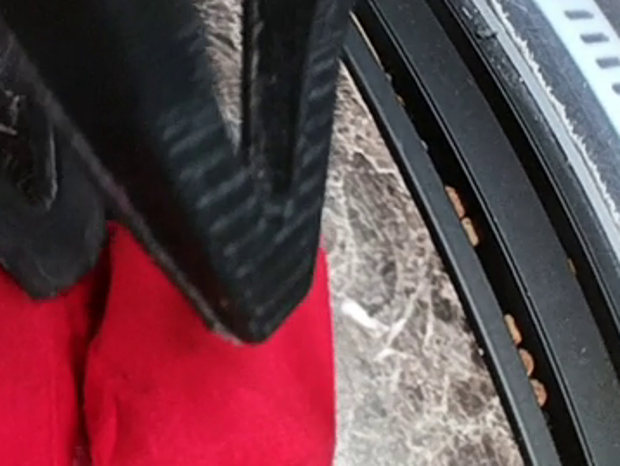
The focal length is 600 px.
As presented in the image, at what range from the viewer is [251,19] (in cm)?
6.5

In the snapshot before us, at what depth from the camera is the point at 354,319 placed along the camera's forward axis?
0.418ft

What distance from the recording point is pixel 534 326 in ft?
0.470

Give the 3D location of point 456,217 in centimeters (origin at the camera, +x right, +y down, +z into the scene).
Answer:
(3.7, -0.4, 14.7)

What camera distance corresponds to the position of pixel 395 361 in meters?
0.127

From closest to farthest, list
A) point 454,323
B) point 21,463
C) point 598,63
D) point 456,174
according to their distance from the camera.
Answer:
point 21,463
point 454,323
point 456,174
point 598,63

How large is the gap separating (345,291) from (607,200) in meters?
0.090

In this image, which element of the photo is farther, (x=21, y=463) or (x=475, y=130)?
(x=475, y=130)

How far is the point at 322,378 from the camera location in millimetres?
90

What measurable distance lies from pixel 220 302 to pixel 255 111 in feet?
0.073

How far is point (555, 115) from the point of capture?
170mm

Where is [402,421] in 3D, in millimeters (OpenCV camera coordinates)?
(20, 40, 122)

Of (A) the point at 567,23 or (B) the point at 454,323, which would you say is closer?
(B) the point at 454,323

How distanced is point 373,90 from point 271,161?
0.094m

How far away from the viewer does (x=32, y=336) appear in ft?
0.300

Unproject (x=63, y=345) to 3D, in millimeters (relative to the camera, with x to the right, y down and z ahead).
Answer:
(-41, 19, 93)

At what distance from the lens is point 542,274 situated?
0.149 meters

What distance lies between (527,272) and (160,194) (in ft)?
0.390

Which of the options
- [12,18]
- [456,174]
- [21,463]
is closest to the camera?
[12,18]

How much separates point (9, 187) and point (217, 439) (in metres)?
0.050

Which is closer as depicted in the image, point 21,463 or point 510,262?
point 21,463

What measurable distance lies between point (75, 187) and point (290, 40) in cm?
5.2

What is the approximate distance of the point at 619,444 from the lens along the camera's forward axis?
138 mm
